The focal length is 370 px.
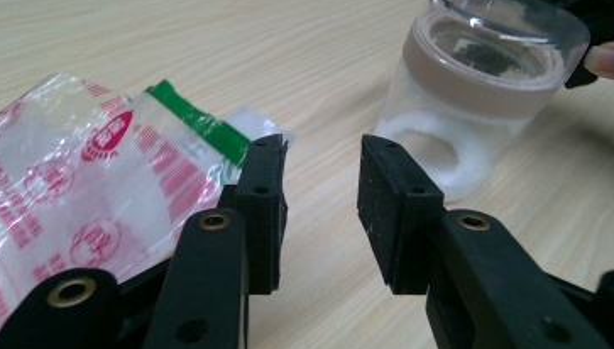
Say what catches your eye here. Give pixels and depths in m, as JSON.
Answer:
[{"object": "red-printed plastic bag", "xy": [66, 192], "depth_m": 0.154}]

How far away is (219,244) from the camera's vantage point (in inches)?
2.68

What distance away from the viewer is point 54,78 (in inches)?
6.40

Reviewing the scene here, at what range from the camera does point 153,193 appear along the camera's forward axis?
146mm

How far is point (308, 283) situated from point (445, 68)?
0.418 ft

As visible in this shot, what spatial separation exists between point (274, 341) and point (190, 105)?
115mm

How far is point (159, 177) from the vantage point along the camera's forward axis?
150 millimetres

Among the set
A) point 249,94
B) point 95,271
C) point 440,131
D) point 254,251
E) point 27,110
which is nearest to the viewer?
point 95,271

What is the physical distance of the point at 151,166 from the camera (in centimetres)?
15.3

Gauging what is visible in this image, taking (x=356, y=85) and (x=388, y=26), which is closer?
(x=356, y=85)

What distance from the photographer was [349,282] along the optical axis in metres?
0.197

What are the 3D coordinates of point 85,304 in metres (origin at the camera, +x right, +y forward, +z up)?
(-0.035, 0.056, -0.020)

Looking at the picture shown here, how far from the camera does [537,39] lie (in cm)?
16.3

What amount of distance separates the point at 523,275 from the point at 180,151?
5.17 inches

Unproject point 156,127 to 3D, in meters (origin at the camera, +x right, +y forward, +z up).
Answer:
(-0.066, 0.159, 0.021)

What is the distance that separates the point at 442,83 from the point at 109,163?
0.161m

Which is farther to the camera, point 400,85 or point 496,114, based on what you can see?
point 400,85

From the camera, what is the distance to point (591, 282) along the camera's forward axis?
0.216 m
